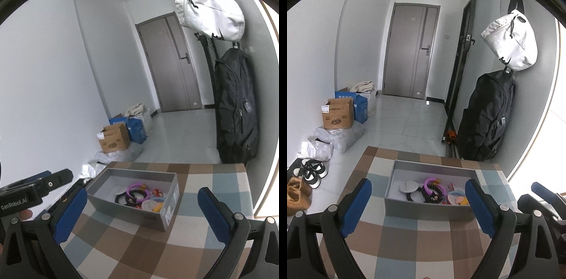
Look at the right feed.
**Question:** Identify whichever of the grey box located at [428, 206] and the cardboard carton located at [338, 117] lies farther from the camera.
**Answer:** cardboard carton

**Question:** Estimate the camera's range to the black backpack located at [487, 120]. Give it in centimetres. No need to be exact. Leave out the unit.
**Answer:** 50

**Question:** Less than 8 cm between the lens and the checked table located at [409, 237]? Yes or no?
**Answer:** No.

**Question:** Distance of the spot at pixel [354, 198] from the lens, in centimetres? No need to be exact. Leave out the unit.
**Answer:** 8

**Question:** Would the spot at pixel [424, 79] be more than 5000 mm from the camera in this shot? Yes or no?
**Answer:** No.

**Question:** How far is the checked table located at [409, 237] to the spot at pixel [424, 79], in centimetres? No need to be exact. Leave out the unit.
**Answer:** 246

